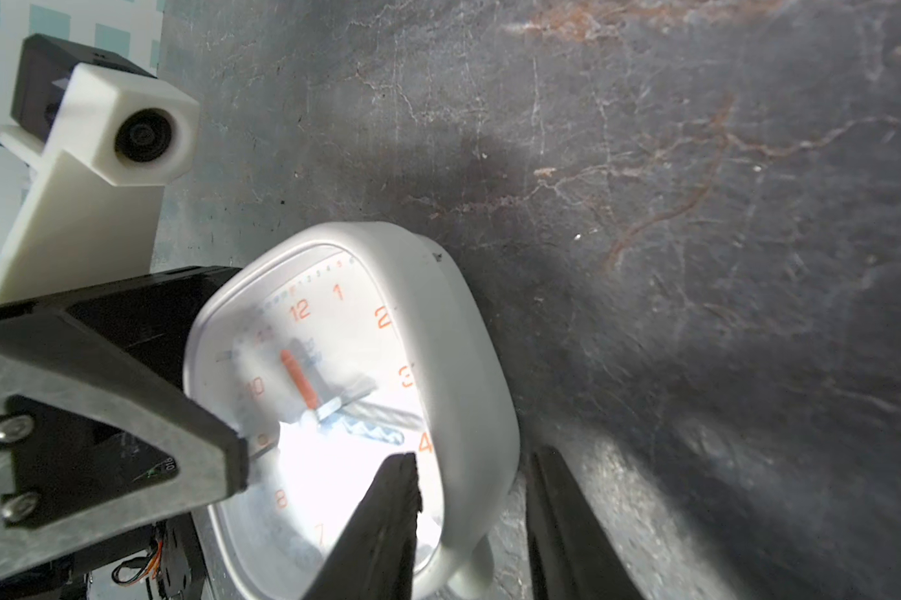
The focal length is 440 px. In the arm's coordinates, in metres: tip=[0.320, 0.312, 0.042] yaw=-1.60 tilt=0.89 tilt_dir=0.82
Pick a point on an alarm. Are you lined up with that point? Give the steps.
Alarm: at (344, 375)
Where the gripper would land if it went straight down: (484, 482)
Gap right in the picture ≈ -0.051 m
Gap up in the picture ≈ 0.015 m
Picture right, in the arm's axes = (cos(yaw), sin(yaw)) = (cos(-1.60), sin(-1.60)) = (-0.029, -1.000)
Picture up, in the arm's axes = (-sin(yaw), cos(yaw)) = (1.000, -0.029)
Move = gap right × picture right + gap up × picture up = -0.051 × (-0.029, -1.000) + 0.015 × (1.000, -0.029) = (0.016, 0.051) m
Target = tip + move = (0.320, 0.312) + (0.016, 0.051) = (0.336, 0.363) m
Distance to move = √(0.016² + 0.051²) = 0.053 m
Lined up (within 0.02 m)? 0.053 ≥ 0.02, so no
